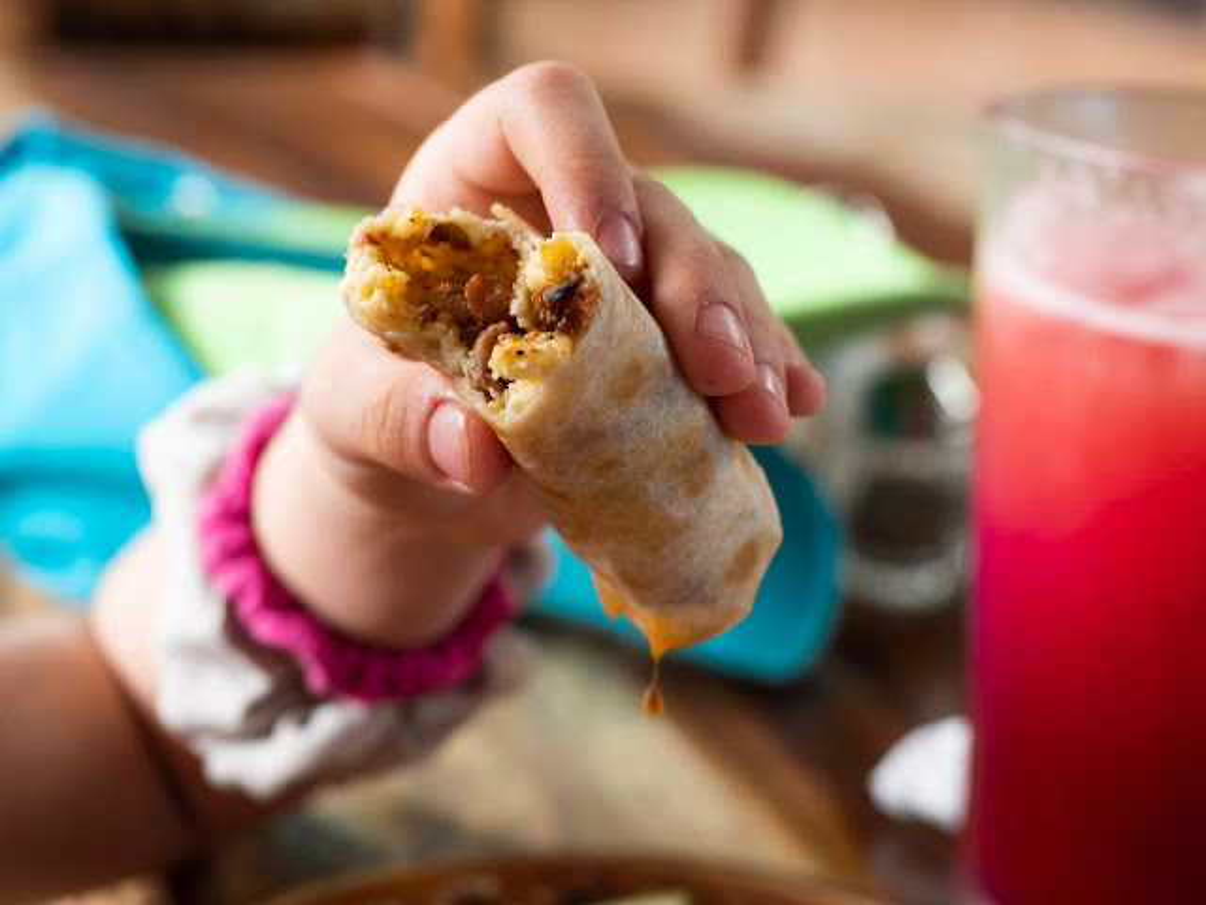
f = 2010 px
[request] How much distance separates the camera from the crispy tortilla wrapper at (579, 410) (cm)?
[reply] 29 cm from the camera.
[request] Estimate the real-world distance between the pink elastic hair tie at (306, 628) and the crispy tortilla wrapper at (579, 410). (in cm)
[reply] 15 cm
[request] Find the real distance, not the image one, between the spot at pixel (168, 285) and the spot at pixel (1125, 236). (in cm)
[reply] Somewhere around 31 cm.
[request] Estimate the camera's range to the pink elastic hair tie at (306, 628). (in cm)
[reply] 42 cm or so.
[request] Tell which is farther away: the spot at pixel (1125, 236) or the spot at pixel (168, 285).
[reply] The spot at pixel (168, 285) is the more distant one.
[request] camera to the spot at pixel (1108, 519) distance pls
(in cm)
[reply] 43 cm, roughly.
